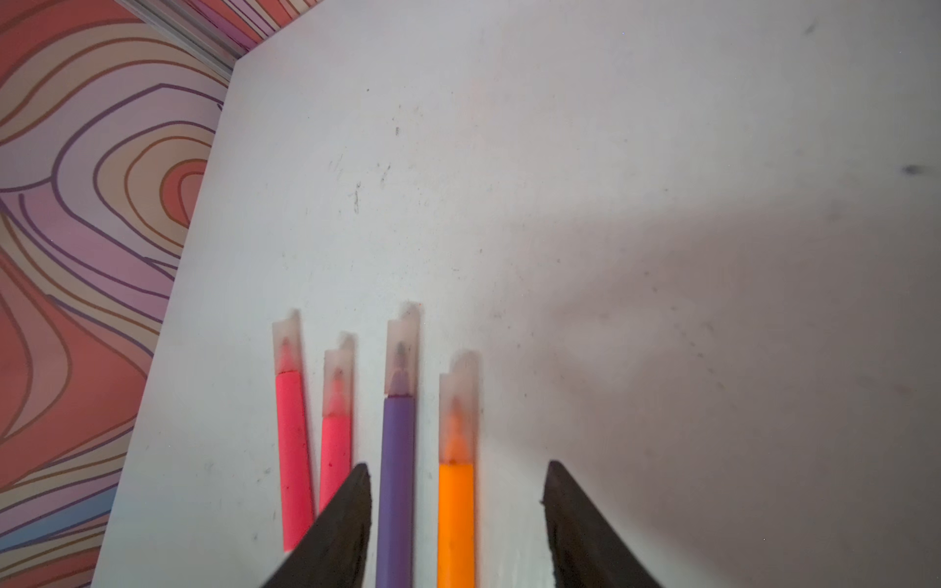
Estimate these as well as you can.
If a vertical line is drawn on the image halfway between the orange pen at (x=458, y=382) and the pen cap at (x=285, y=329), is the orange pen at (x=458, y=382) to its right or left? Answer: right
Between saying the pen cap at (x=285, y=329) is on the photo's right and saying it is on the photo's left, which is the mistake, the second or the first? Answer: the first
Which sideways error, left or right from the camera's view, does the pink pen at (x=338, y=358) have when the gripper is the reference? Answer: left
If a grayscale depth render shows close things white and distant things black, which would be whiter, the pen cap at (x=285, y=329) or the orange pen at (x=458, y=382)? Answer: the orange pen
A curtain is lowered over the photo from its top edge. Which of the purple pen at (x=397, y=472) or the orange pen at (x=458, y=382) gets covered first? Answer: the orange pen
